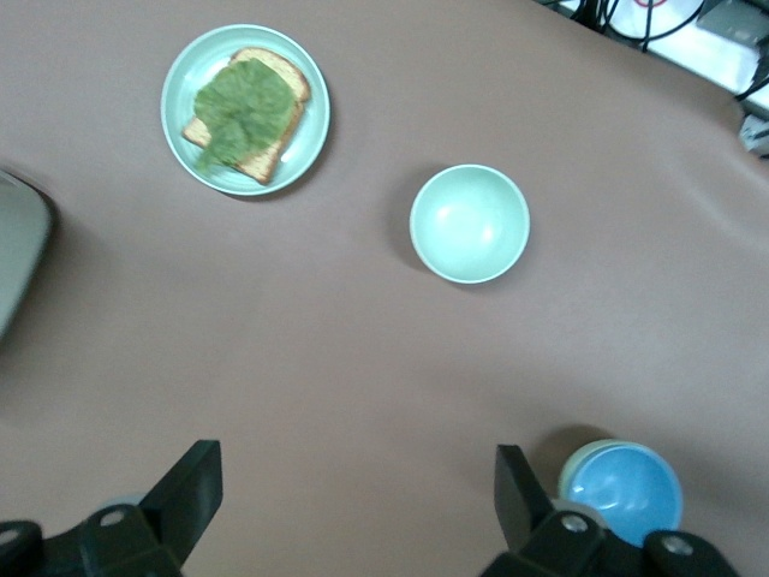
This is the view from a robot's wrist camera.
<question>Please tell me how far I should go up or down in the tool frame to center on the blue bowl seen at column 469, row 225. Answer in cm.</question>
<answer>up by 11</answer>
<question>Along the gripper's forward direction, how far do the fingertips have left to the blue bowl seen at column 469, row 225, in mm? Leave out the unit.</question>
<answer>419</answer>
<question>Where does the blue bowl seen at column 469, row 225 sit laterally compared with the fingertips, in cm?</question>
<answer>right by 11</answer>
